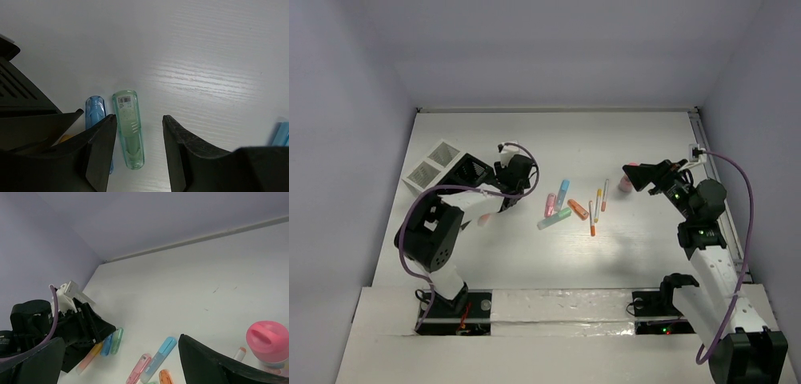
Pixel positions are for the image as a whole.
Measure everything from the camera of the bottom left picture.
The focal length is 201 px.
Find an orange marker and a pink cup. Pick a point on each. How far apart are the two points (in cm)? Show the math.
Orange marker: pixel (90, 358), depth ~ 59.7 cm
Pink cup: pixel (268, 337), depth ~ 21.6 cm
Offset in the image plane ~ 28.7 cm
Depth offset = 59.7 - 21.6 = 38.1 cm
Distance = sqrt(offset in the image plane**2 + depth offset**2) = sqrt(28.7**2 + 38.1**2) = 47.7 cm
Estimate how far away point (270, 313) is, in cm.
34.9
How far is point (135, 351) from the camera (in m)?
0.505
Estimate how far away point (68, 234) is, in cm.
90.0
